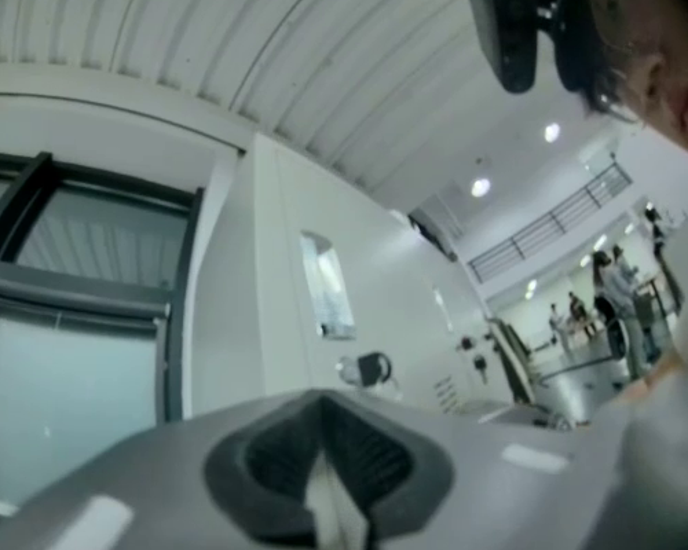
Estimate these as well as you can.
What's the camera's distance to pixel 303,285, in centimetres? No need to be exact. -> That's 16 centimetres.
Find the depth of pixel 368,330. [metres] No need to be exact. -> It's about 0.19 metres away.
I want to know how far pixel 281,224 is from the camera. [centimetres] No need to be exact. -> The camera is 18 centimetres from pixel 281,224.
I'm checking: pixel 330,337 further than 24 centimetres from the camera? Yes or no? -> no
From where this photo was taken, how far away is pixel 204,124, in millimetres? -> Somewhere near 770 millimetres.
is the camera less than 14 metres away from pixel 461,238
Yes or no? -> yes
